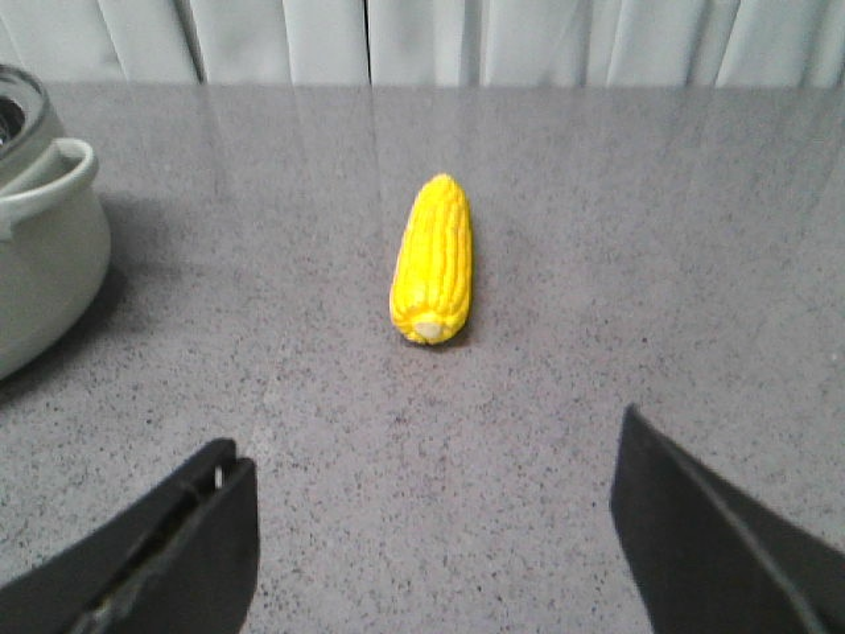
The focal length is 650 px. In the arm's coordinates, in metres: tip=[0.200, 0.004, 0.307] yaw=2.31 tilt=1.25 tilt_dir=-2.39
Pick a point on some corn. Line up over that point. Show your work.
Corn: pixel (435, 259)
Going straight down, the gripper lands: below the picture
Gap right in the picture ≈ -0.002 m
Gap up in the picture ≈ 0.272 m
Picture right, in the arm's axes = (cos(yaw), sin(yaw)) = (cos(2.31), sin(2.31)) = (-0.674, 0.739)
Picture up, in the arm's axes = (-sin(yaw), cos(yaw)) = (-0.739, -0.674)
Move = gap right * picture right + gap up * picture up = -0.002 * (-0.674, 0.739) + 0.272 * (-0.739, -0.674) = (-0.200, -0.185) m
New position = tip + move = (0.200, 0.004) + (-0.200, -0.185) = (0.000, -0.181) m
Distance to move = sqrt((-0.200)^2 + (-0.185)^2) = 0.272 m
Lined up before the move (within 0.02 m)? 0.272 >= 0.02, so no
